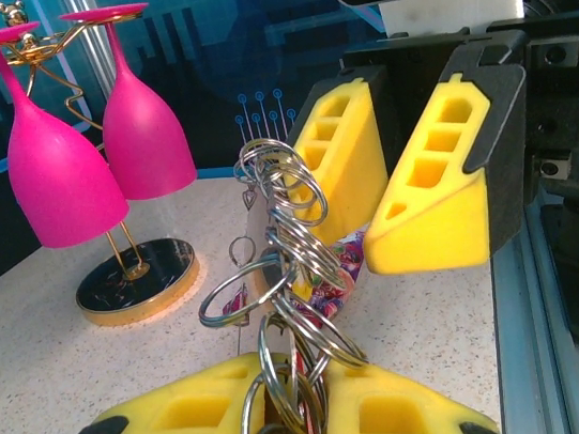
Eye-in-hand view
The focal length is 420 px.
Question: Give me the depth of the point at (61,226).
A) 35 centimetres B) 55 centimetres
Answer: A) 35 centimetres

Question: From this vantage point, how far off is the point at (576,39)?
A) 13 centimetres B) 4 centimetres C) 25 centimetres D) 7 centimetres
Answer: A) 13 centimetres

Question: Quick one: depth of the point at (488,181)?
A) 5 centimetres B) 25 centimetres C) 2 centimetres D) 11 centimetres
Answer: D) 11 centimetres

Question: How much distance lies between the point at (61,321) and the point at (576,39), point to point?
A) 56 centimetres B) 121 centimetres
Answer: A) 56 centimetres

